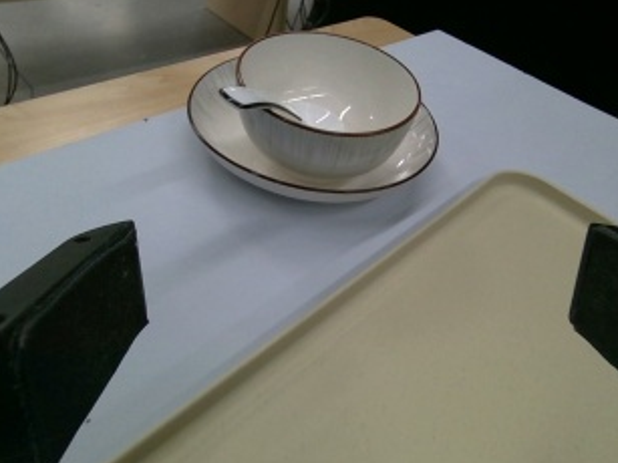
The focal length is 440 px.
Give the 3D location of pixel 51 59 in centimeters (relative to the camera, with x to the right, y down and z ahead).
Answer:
(-95.1, -63.6, 159.3)

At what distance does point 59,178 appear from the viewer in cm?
27.4

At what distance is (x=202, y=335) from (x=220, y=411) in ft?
0.146

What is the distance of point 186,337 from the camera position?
0.214m

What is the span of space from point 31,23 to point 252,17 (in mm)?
899

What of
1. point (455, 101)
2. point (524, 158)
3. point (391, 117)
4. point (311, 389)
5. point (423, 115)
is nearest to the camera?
point (311, 389)

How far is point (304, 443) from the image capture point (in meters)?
0.179

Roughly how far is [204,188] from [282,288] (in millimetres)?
93

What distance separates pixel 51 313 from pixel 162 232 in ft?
0.663

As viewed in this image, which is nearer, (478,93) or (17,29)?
(478,93)

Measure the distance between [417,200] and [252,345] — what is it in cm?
16.3

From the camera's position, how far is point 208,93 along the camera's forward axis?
0.322 m

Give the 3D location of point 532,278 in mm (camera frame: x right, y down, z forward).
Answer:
(139, 29, 271)

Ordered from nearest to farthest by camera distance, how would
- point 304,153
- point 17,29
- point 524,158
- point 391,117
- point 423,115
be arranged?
point 304,153
point 391,117
point 423,115
point 524,158
point 17,29

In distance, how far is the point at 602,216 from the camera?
0.308m

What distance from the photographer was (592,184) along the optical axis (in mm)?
362

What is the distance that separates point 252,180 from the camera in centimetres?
26.3

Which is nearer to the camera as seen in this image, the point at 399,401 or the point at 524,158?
the point at 399,401

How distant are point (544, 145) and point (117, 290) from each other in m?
0.408

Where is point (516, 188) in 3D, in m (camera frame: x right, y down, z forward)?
(0.158, -0.033, 0.330)

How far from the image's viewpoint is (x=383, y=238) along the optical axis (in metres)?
0.279

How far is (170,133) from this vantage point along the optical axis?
1.052 ft

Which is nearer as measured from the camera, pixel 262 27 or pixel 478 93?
pixel 478 93
